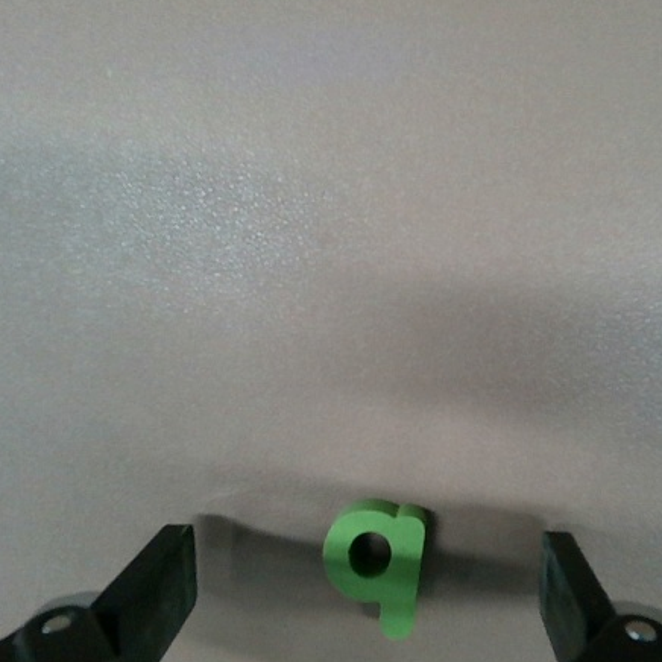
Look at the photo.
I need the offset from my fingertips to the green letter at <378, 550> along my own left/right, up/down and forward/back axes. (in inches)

0.1 in right / 0.3 in up / 0.5 in back

